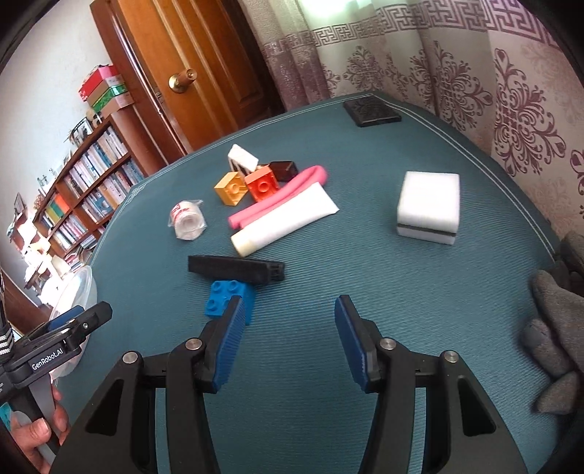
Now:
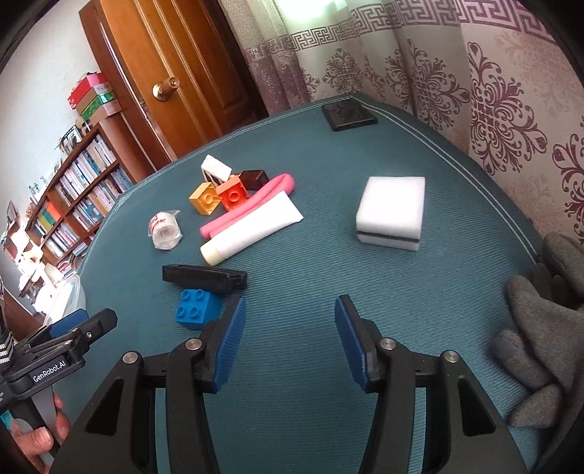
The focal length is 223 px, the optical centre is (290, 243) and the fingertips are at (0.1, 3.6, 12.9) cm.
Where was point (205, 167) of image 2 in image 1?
[232, 156]
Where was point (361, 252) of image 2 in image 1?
[399, 244]
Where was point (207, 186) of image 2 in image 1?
[234, 176]
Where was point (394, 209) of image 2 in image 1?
[432, 203]
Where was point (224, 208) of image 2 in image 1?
[252, 199]
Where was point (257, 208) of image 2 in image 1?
[291, 198]
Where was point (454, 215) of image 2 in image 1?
[483, 212]
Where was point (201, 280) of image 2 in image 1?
[233, 271]
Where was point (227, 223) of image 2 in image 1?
[259, 213]
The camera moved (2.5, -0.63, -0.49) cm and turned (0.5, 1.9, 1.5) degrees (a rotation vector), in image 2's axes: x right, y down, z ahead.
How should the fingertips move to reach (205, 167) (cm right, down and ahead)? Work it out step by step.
Match in image 1: (232, 156)
Lens distortion: too large to triangulate
Estimated depth ≈ 25.7 cm
Right of the camera ≈ -10.9 cm
Down from the camera ≈ -9.6 cm
Offset = (right, down, depth) − fingertips = (-10.9, -9.6, 25.7) − (0.1, 3.6, 12.9) = (-11.0, -13.2, 12.8) cm
Between the fingers? no
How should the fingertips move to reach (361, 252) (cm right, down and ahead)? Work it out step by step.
Match in image 1: (399, 244)
Lens distortion: too large to triangulate
Estimated depth ≈ 16.8 cm
Right of the camera ≈ 5.5 cm
Down from the camera ≈ 0.7 cm
Offset = (right, down, depth) − fingertips = (5.5, 0.7, 16.8) − (0.1, 3.6, 12.9) = (5.4, -2.9, 3.9) cm
Between the fingers? no
